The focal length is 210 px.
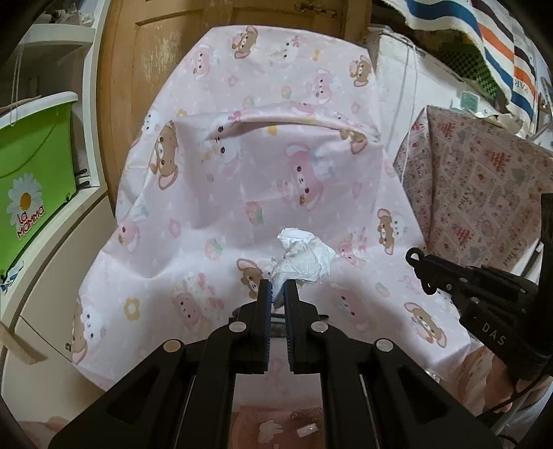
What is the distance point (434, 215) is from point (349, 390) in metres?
0.50

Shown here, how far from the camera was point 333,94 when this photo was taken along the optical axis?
0.37 metres

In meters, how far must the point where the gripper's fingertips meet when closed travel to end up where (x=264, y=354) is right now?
0.06

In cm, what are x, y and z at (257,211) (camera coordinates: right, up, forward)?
(-2.3, 2.6, 28.1)

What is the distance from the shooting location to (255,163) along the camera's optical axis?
0.25 meters

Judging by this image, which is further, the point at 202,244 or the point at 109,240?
the point at 202,244

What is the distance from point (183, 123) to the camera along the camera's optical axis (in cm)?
21.5

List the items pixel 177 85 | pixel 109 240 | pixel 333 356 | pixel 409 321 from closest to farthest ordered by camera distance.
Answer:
pixel 333 356, pixel 109 240, pixel 409 321, pixel 177 85

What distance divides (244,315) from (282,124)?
0.21 meters

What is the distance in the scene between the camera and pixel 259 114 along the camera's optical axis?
0.699 feet

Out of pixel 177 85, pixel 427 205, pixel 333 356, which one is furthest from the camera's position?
pixel 427 205

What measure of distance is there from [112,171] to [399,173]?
34.11 inches

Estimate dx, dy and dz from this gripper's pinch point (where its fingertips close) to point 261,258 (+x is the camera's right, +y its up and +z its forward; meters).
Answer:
(-0.019, -0.007, 0.184)

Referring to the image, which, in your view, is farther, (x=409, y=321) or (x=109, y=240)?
(x=409, y=321)

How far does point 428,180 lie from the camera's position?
1.304 ft

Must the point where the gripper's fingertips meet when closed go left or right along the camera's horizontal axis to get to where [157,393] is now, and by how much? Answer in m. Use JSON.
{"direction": "left", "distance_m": 0.034}

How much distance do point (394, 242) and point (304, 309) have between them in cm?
36.0

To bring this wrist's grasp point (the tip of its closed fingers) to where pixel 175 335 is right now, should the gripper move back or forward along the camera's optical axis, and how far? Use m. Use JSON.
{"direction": "forward", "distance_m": 0.069}

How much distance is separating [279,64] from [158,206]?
1.227 ft

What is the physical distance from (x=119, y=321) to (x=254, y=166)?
0.854ft

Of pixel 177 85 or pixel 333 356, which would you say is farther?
pixel 177 85

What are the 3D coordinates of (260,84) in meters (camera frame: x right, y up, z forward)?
(-0.029, 0.302, 0.363)

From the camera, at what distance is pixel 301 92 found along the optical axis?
0.37 m

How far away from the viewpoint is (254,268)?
11.88 inches

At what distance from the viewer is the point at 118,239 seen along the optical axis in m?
0.21

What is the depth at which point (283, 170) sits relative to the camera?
257 millimetres

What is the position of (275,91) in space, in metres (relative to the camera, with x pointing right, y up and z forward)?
(0.001, 0.287, 0.370)
